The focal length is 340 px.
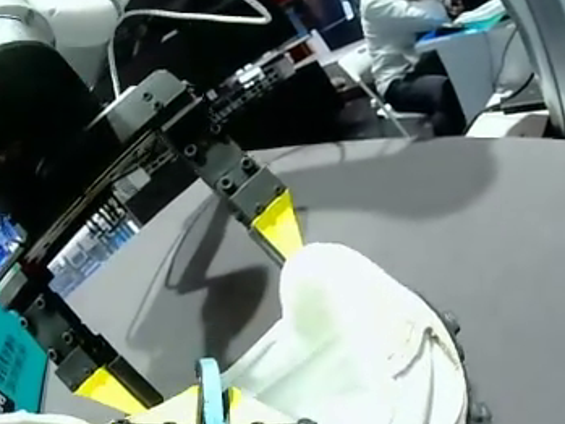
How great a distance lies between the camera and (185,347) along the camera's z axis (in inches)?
11.83

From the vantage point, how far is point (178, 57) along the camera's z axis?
247.6 cm

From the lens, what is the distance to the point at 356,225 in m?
0.319

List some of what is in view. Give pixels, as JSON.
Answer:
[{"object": "blue insole", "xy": [211, 421]}]

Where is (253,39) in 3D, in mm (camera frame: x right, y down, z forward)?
(-204, -1556, 2798)

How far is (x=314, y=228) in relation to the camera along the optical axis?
0.356 meters

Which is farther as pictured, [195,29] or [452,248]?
[195,29]

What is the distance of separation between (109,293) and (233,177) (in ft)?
1.773

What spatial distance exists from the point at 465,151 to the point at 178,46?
2695mm

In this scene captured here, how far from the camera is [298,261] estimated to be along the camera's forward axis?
10.2cm

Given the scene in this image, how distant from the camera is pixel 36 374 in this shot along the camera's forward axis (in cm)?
39.5

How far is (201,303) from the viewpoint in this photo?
1.160 ft

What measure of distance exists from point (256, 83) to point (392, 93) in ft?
4.787

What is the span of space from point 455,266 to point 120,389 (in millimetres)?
212

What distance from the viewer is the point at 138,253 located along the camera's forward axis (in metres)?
0.659

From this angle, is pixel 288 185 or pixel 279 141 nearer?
pixel 288 185

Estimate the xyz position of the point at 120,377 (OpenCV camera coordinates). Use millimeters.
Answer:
(-67, 69, 120)

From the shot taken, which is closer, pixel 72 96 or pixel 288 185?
pixel 72 96
